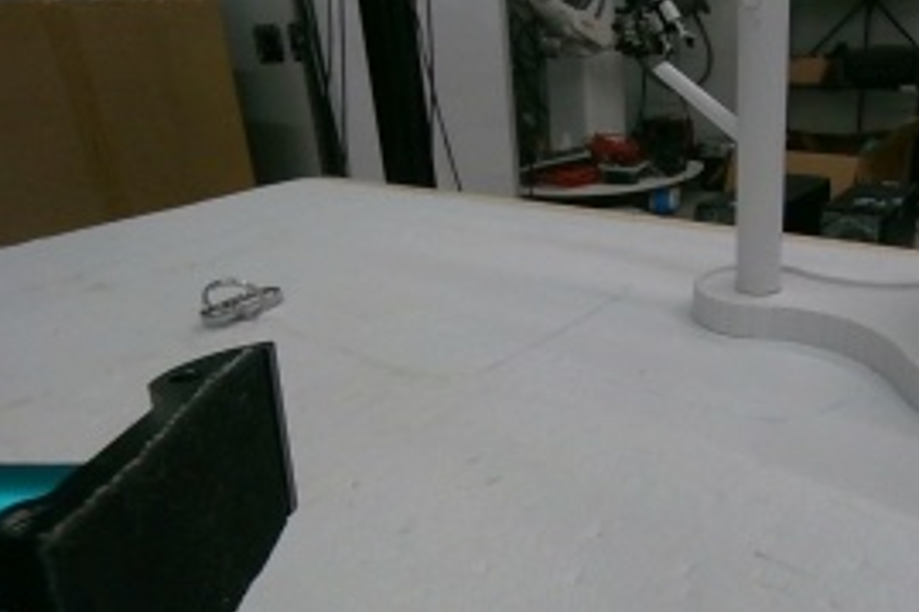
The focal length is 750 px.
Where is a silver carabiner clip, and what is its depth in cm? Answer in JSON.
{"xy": [254, 299], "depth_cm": 39.7}
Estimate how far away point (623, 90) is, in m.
3.071
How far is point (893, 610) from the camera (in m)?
0.173
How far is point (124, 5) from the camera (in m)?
1.717
